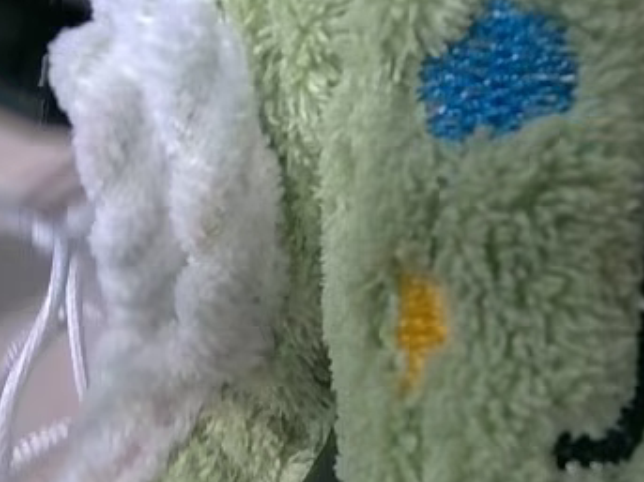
Which of these two is further from the camera: the point at (207, 167), the towel at (562, 222)?
=> point at (207, 167)
Report the depth value at the point at (447, 239). Use inches. No need to be exact. Digits only.
=> 2
Distance from the point at (447, 239) to the point at (224, 443) in inches? No need to be exact. Digits only.
=> 2
I'd like the distance from the camera to the point at (224, 443). Use inches. No need to be exact. Digits only.
=> 4
Which has the larger distance to the camera, the point at (436, 113) or the point at (132, 194)?
=> point at (132, 194)
does the point at (265, 36) sit further than 2in away from the lens
(Y/N)
=> Y
Estimate depth: the point at (138, 197). Use inches. No need to be exact. Digits only.
=> 3
